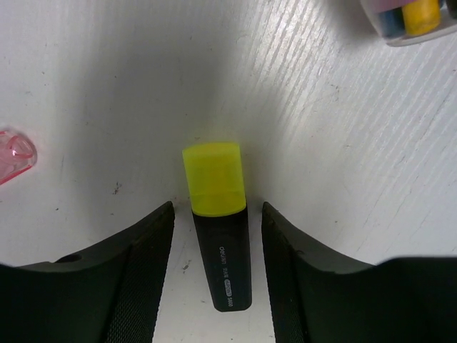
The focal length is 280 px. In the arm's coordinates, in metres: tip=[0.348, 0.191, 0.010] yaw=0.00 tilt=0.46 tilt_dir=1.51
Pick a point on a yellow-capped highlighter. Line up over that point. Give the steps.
Yellow-capped highlighter: pixel (223, 257)
Going straight down, the gripper lands at: (216, 206)
Error right in the image ≈ 0.003 m
Error up in the image ≈ -0.023 m
Image right, in the arm's axes = (cos(yaw), sin(yaw)) = (cos(0.00), sin(0.00)) = (1.000, 0.000)
Image up, in the arm's axes = (-sin(yaw), cos(yaw)) = (0.000, 1.000)
Move = error right * image right + error up * image up = 0.003 * (1.000, 0.000) + (-0.023) * (0.000, 1.000) = (0.003, -0.023) m
New position = tip + move = (0.348, 0.191) + (0.003, -0.023) = (0.351, 0.168) m
Length of the move = sqrt(0.003^2 + (-0.023)^2) = 0.023 m
Lined up before the move (within 0.02 m)? 0.023 >= 0.02, so no
